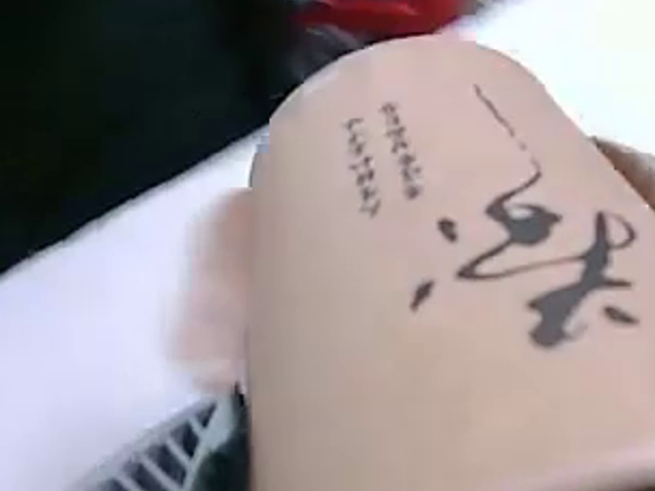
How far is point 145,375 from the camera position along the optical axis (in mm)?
471

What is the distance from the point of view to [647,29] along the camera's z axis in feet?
1.832

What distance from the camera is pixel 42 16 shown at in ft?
2.254

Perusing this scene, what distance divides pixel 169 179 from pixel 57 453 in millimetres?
496

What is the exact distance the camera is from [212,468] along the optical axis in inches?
4.50

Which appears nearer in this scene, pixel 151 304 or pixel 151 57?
pixel 151 304

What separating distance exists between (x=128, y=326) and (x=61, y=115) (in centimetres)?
33.3

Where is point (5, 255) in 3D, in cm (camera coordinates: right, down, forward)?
(-28.4, 0.9, 85.3)

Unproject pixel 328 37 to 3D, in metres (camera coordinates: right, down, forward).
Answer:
(0.002, -0.365, 1.697)

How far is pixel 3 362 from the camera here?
489 millimetres

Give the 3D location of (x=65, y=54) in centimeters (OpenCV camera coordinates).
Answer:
(-19.8, -14.4, 73.0)

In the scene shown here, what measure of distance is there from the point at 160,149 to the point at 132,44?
0.135 metres

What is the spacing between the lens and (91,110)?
78.6 centimetres

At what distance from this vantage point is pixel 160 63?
0.806 m

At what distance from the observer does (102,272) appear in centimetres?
51.5

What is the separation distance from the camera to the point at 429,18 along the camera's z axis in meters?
1.545

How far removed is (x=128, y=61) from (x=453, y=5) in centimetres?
91.0

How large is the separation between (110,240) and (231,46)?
1.225ft
